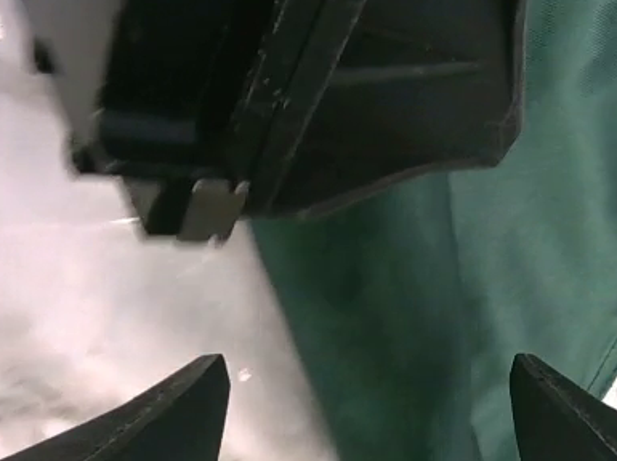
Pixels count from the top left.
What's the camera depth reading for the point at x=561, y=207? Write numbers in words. eighteen centimetres
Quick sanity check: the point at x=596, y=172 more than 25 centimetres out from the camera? no
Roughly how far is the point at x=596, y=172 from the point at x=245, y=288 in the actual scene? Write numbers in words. eleven centimetres
